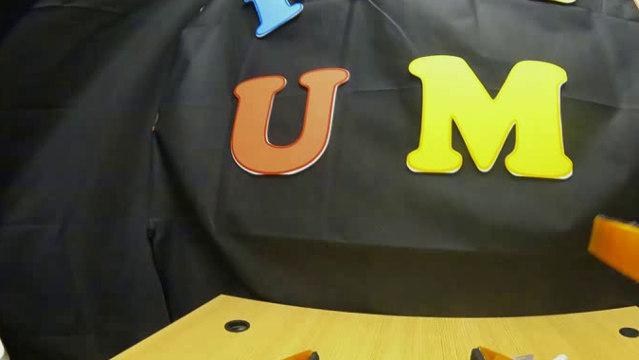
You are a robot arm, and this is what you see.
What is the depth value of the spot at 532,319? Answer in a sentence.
The depth of the spot at 532,319 is 41.8 centimeters.

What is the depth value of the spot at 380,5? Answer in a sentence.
The depth of the spot at 380,5 is 63.7 centimeters.

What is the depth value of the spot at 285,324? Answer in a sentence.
The depth of the spot at 285,324 is 50.4 centimeters.

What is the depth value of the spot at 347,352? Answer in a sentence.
The depth of the spot at 347,352 is 39.5 centimeters.

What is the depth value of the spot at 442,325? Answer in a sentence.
The depth of the spot at 442,325 is 46.4 centimeters.

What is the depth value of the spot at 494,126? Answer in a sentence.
The depth of the spot at 494,126 is 51.7 centimeters.

